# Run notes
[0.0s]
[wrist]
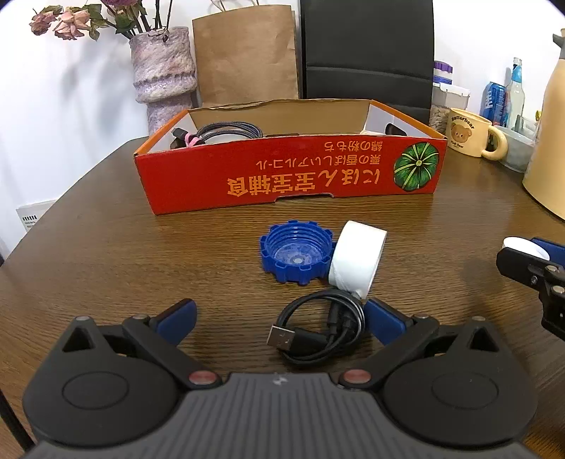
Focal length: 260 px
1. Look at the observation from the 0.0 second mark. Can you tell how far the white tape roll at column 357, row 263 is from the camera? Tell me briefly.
About 14.5 cm from the camera.
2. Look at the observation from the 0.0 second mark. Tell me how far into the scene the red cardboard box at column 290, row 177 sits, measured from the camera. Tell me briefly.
Roughly 24.4 cm from the viewpoint.
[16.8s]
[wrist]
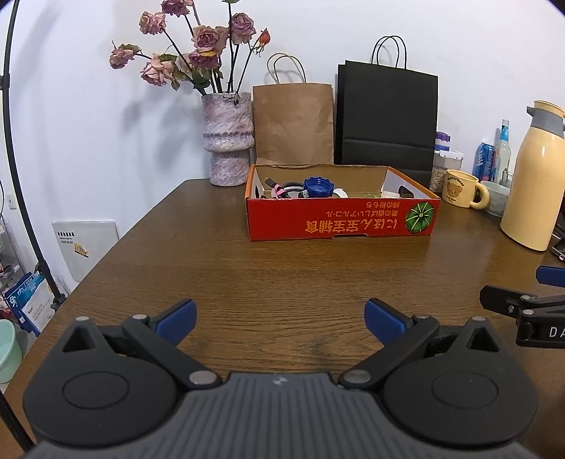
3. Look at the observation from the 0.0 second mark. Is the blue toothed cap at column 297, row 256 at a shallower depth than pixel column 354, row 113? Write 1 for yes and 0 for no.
1
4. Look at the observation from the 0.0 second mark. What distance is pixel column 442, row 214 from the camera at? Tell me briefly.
It's 24.0 cm away.
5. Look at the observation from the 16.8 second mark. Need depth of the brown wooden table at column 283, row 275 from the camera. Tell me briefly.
Depth: 32.9 cm.
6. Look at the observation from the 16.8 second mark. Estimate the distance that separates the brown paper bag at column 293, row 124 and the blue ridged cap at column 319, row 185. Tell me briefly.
They're about 25.9 cm apart.
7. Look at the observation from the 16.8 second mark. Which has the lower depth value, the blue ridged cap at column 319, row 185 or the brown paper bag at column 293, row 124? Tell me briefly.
Going with the blue ridged cap.
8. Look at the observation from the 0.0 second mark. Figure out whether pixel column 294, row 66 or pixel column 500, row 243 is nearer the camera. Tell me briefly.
Pixel column 500, row 243 is closer.
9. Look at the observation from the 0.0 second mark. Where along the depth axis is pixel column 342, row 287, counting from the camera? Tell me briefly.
It's 15.5 cm away.
